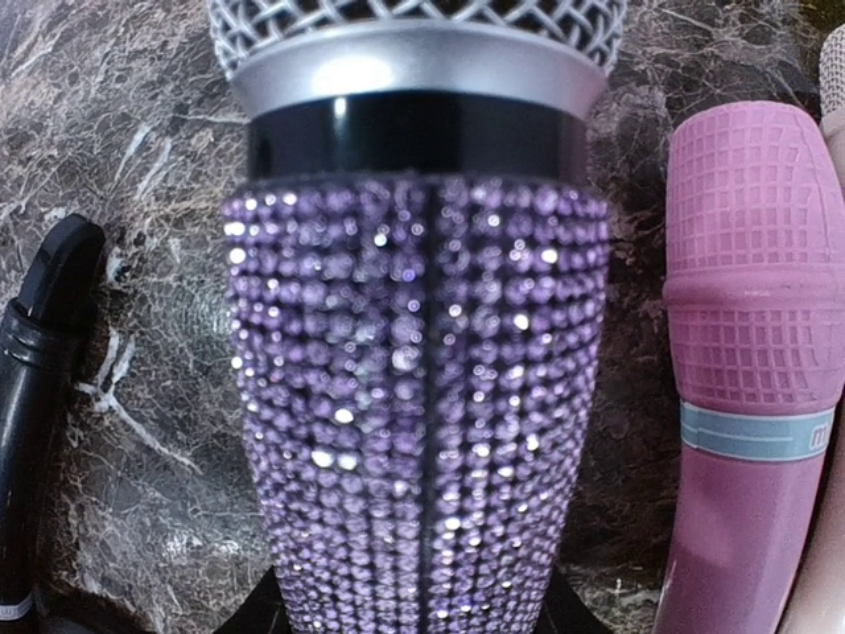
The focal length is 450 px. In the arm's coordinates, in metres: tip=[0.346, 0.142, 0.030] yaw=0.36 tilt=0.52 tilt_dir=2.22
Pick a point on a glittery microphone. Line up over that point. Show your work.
Glittery microphone: pixel (417, 227)
Going straight down, the gripper lands at: (423, 517)
Error right in the image ≈ 0.009 m
Error up in the image ≈ 0.058 m
Image right, in the arm's axes = (cos(yaw), sin(yaw)) = (cos(0.36), sin(0.36)) = (0.936, 0.352)
Image up, in the arm's axes = (-sin(yaw), cos(yaw)) = (-0.352, 0.936)
Move = error right × image right + error up × image up = 0.009 × (0.936, 0.352) + 0.058 × (-0.352, 0.936) = (-0.012, 0.057) m
Goal = tip + move = (0.346, 0.142) + (-0.012, 0.057) = (0.334, 0.199) m
Distance to move = √((-0.012)² + 0.057²) = 0.058 m
Lined up before moving (within 0.02 m)? 0.058 ≥ 0.02, so no
